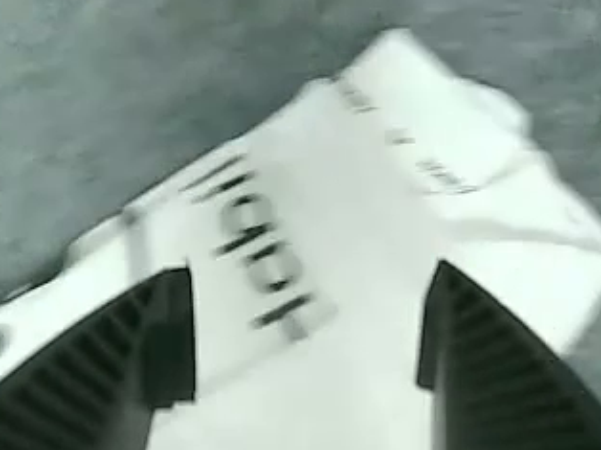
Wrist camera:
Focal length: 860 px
Is the surface at column 257, row 148 in excess of 570 mm from the lens? Answer yes or no.
No
Distance of the surface at column 320, row 251 relative to the white shirt at column 400, row 203?
28 mm
Looking at this photo, what's the depth of the surface at column 584, row 140?
275 mm
